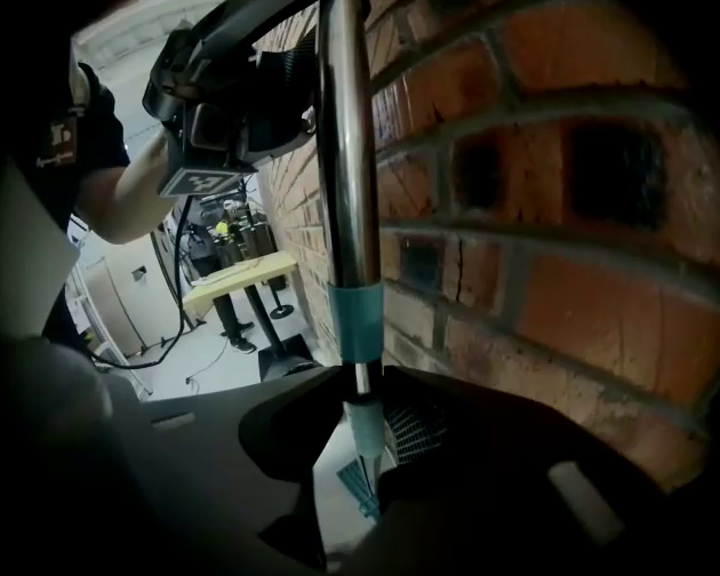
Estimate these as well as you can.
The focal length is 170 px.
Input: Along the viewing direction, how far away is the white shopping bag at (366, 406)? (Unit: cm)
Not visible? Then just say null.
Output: null
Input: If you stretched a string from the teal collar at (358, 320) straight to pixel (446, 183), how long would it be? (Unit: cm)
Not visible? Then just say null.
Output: 9.5 centimeters
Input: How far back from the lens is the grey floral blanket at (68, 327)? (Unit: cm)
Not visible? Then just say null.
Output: null
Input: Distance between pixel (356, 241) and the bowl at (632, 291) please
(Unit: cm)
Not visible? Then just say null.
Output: null
